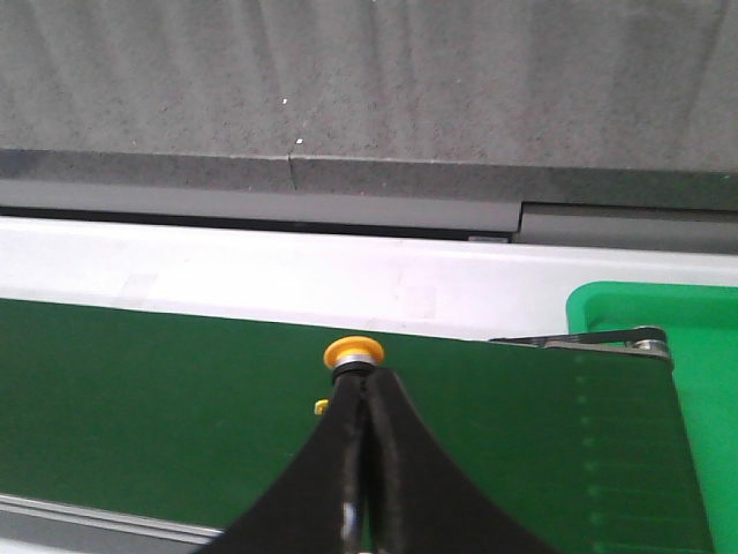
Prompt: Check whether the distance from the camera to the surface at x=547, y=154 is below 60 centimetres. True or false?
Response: True.

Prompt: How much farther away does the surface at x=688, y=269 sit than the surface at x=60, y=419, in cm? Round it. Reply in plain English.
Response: Close to 13 centimetres.

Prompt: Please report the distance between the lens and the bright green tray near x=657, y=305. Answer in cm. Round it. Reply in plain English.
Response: Depth: 43 centimetres.

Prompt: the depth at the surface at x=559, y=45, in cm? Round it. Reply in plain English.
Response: The depth is 58 centimetres.

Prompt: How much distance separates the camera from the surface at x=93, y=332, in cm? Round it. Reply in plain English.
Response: Looks like 40 centimetres.

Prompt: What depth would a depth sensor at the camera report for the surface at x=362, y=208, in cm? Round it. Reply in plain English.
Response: It's roughly 53 centimetres from the lens.

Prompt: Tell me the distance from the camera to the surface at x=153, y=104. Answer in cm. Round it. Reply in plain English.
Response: About 57 centimetres.

